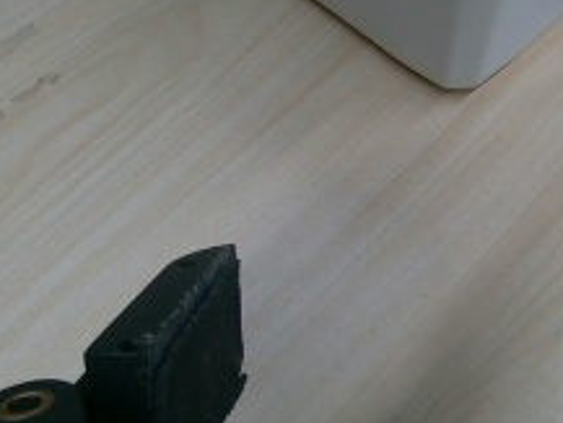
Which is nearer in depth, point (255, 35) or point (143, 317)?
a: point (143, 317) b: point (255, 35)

a: point (143, 317)

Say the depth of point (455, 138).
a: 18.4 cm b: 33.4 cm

a: 18.4 cm

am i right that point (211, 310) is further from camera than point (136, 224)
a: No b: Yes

a: No

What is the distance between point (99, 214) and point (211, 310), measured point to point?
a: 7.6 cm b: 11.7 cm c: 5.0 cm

b: 11.7 cm

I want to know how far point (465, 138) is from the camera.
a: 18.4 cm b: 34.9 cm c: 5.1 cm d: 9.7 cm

a: 18.4 cm

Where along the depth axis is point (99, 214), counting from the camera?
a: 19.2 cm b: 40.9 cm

a: 19.2 cm

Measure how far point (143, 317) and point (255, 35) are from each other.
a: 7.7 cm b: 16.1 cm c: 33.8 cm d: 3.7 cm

b: 16.1 cm

